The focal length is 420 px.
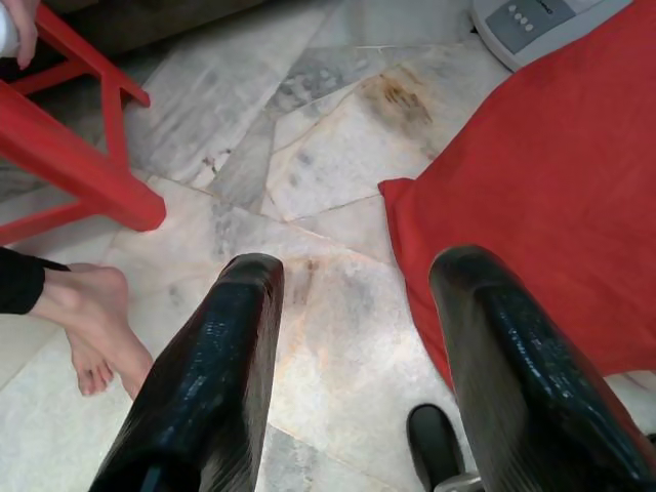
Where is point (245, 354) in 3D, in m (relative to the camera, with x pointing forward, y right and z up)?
(0.063, -0.013, -0.016)

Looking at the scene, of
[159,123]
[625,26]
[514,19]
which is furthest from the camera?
[159,123]

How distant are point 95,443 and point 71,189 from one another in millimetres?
427

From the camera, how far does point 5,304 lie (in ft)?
1.688

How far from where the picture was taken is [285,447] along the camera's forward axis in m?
0.647

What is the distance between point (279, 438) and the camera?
65.2 centimetres

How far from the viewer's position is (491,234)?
19.74 inches

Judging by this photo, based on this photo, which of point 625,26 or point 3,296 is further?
point 3,296

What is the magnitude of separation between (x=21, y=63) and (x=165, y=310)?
428 millimetres

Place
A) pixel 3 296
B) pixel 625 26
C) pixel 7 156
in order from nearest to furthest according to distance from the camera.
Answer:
pixel 625 26 → pixel 3 296 → pixel 7 156

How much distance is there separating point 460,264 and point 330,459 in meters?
0.630

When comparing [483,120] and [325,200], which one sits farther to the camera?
[325,200]

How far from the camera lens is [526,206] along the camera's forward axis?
0.456m

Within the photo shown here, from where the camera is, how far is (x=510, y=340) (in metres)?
0.064

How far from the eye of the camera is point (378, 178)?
2.495 ft

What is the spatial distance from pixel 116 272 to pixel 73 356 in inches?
8.20

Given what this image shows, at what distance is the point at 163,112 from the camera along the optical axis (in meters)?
0.872

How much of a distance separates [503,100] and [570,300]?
0.797ft

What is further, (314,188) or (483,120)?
(314,188)

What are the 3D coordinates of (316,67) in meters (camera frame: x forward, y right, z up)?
(0.851, -0.030, 0.370)

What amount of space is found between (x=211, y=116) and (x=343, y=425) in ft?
2.104

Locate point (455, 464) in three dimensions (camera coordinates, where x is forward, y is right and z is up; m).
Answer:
(0.574, 0.173, -0.302)

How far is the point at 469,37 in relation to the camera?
82.3 cm
